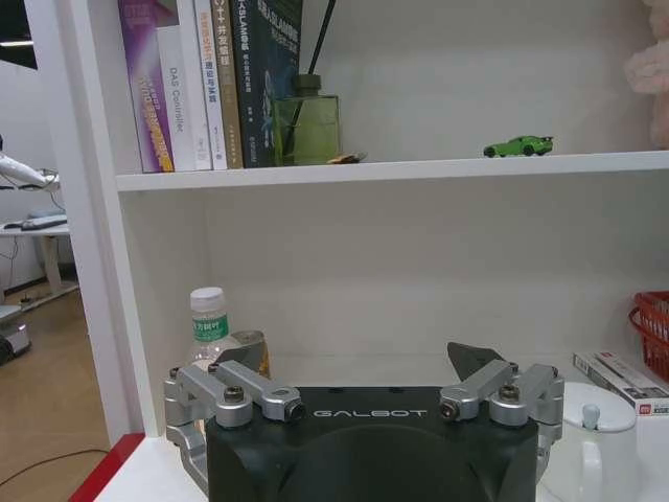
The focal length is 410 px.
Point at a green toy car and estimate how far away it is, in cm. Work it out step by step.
Location: (518, 145)
Edge pixels: (484, 148), (552, 144)
Span in the image = √((552 − 484)² + (148 − 144)²) = 68 px
Actual span ≈ 8.1 cm
Depth = focal length × actual span / span in the image = 410 × 8.1 / 68 = 48.8 cm
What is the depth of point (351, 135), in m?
0.672
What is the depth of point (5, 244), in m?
3.673
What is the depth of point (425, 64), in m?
0.638
